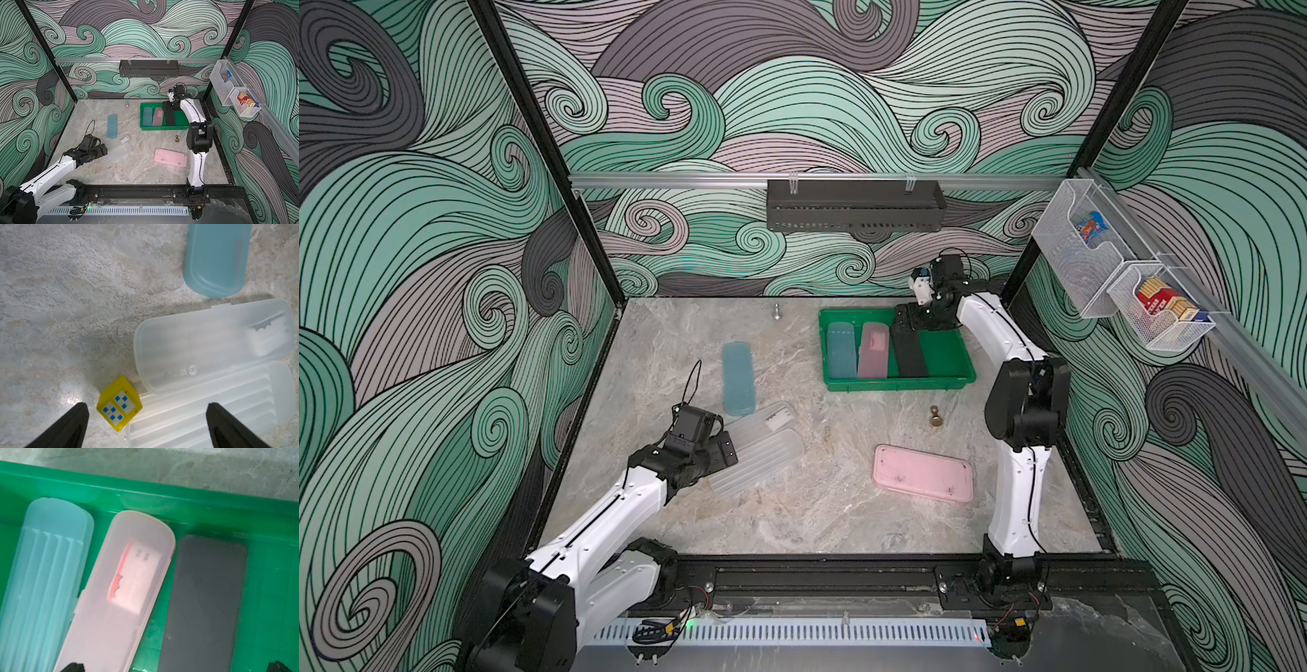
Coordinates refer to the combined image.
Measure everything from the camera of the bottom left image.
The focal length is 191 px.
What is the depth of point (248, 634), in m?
0.208
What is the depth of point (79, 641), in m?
0.211
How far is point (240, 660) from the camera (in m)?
0.208
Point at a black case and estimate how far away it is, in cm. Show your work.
Position in the image: (207, 603)
Edges: (163, 634), (233, 646)
Size in the image = sqrt((233 - 163)**2 + (646 - 634)**2) = 71 px
True size ~ 6.9 cm
Depth = focal length * true size / size in the image = 191 * 6.9 / 71 = 18.6 cm
